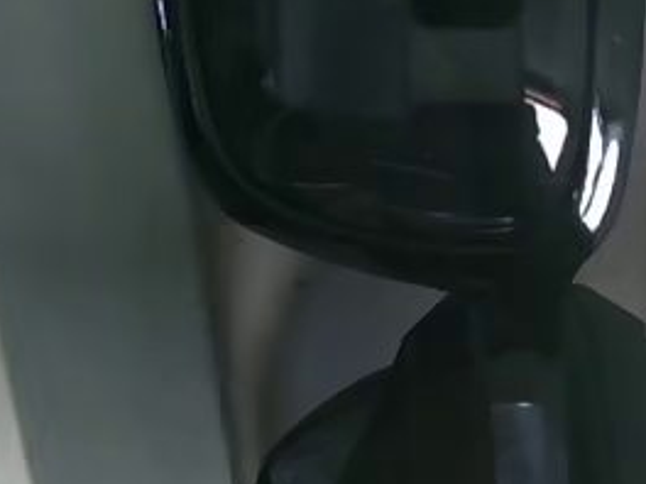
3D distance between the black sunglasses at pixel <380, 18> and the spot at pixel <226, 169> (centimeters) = 2.6
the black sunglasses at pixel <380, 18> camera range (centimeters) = 11.4
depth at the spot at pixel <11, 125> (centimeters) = 13.7
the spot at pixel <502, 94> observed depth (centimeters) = 11.4
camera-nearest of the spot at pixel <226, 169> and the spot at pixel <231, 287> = spot at pixel <226, 169>
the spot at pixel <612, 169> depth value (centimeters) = 11.7
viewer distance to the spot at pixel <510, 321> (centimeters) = 11.4
